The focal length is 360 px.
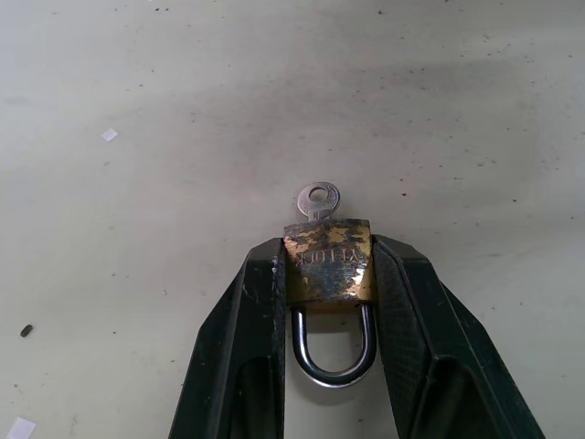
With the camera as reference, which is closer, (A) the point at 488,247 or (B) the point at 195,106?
(A) the point at 488,247

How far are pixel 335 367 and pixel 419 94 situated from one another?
9.6 cm

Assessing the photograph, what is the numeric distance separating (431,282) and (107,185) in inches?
4.16

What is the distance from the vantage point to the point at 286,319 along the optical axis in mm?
92

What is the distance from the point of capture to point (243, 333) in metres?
0.064

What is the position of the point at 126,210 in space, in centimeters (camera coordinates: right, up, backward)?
(-5.4, 0.3, -11.6)

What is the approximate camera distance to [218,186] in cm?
11.8

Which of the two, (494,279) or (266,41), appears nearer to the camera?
(494,279)

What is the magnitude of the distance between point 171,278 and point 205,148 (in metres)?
0.046

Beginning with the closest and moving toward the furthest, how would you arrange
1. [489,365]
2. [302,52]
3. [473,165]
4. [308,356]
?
[489,365] < [308,356] < [473,165] < [302,52]

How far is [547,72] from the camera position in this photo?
128 mm

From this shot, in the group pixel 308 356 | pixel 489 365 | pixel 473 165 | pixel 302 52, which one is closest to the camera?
pixel 489 365

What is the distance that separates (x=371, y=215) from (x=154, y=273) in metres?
0.067

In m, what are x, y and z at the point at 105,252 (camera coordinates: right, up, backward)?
(-0.057, -0.010, -0.110)

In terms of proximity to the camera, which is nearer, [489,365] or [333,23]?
[489,365]

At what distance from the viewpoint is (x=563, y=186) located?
10.9 cm

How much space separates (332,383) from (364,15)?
13.8 centimetres

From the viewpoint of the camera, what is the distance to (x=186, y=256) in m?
0.108

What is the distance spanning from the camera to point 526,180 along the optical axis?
11.1cm

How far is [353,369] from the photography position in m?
0.083

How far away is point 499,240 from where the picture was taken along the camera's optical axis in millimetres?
103

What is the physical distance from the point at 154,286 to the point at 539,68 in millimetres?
152

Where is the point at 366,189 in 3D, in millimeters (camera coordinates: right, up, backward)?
(23, 9, -113)
